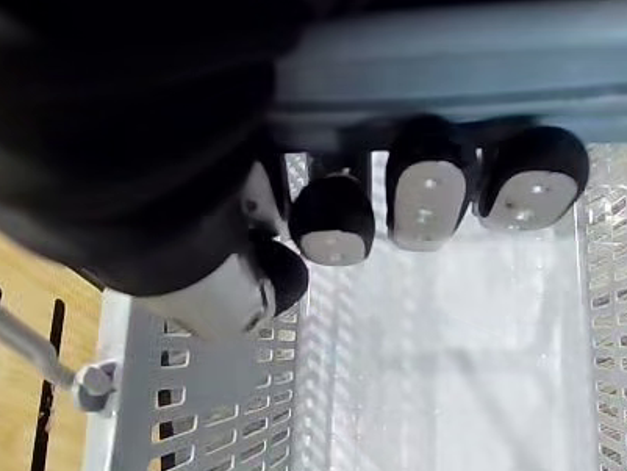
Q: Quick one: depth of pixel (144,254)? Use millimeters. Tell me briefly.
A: The camera sees pixel (144,254) at a depth of 66mm.
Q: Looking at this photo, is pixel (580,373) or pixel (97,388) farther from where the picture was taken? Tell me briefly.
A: In this photo, of pixel (580,373) and pixel (97,388), the more distant one is pixel (580,373).
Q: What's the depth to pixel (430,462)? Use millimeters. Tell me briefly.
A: The camera sees pixel (430,462) at a depth of 317mm.
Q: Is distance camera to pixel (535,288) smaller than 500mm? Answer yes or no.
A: Yes
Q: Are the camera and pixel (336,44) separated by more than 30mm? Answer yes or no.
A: Yes
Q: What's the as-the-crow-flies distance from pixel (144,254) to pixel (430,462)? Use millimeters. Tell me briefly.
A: The real-world distance between pixel (144,254) and pixel (430,462) is approximately 313mm.
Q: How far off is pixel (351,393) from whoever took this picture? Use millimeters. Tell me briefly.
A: From the lens, pixel (351,393) is about 341mm away.
